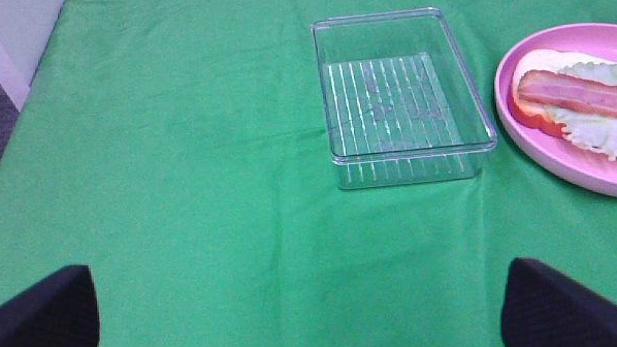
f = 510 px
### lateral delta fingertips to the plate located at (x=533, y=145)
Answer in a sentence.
The left/right gap between the gripper fingers and the plate located at (x=533, y=145) measures 20.1 centimetres to the right.

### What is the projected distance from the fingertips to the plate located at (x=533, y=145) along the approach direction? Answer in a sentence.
Along where the gripper points, the separation between its tips and the plate located at (x=533, y=145) is 30.3 centimetres.

